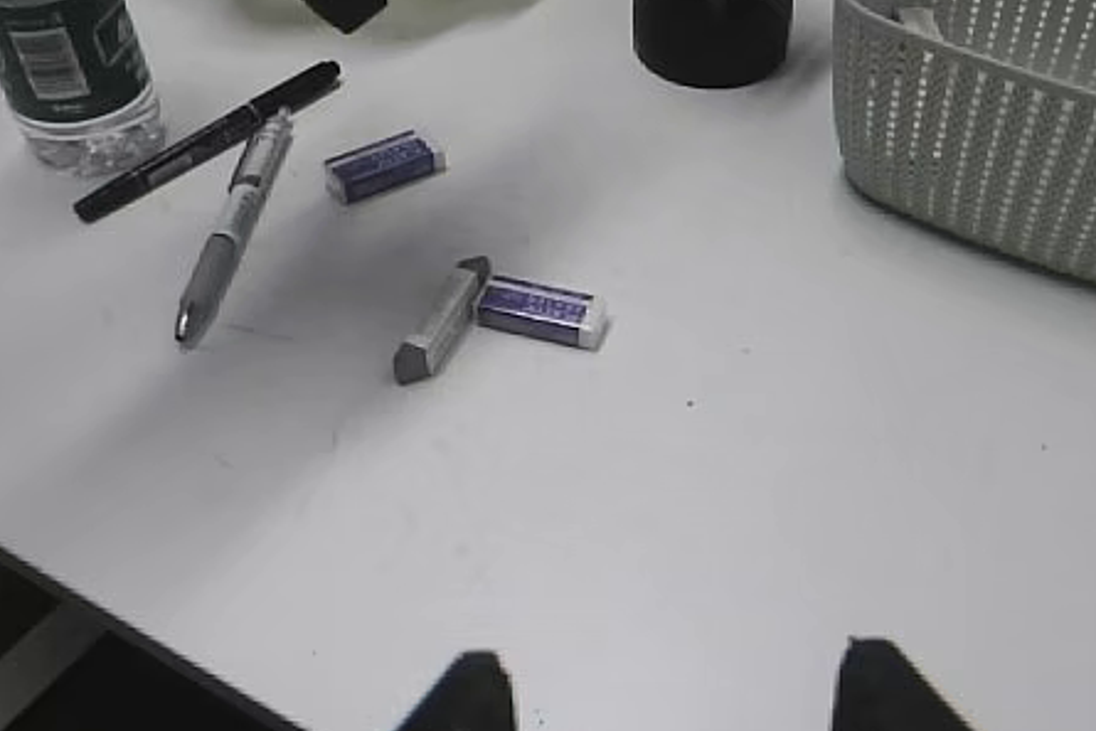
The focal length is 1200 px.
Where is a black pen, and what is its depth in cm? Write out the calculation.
Pixel: (311, 82)
Edges: (77, 216), (338, 69)
Size in the image = √((338 − 77)² + (216 − 69)²) = 300 px
True size ≈ 13.7 cm
Depth = focal length × true size / size in the image = 1200 × 13.7 / 300 = 54.8 cm
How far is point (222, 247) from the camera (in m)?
0.484
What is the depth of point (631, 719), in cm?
36.9
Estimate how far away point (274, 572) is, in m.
0.400
